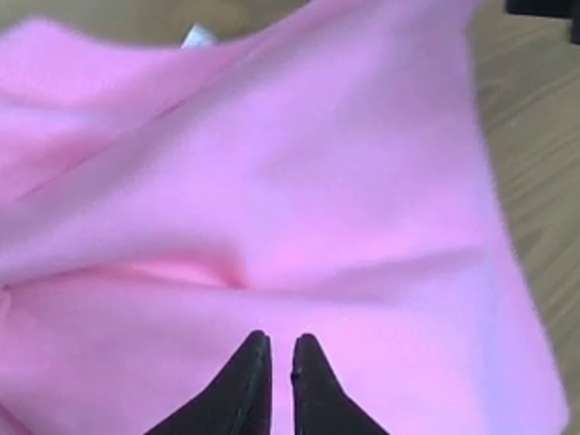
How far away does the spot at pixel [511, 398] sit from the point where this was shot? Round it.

About 30cm.

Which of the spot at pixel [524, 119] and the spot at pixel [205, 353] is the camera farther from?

The spot at pixel [524, 119].

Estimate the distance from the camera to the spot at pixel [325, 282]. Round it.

About 24cm.

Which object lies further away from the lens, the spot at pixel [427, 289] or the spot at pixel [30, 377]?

The spot at pixel [427, 289].

